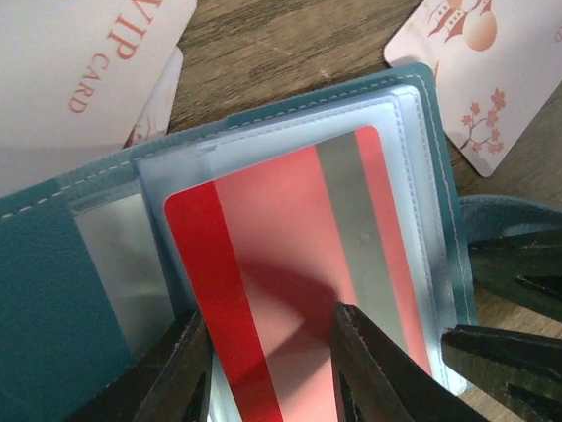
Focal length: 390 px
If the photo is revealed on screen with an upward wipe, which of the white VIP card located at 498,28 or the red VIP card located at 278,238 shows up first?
the red VIP card
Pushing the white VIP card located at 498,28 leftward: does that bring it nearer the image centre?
yes
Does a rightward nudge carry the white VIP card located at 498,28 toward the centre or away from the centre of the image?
away from the centre
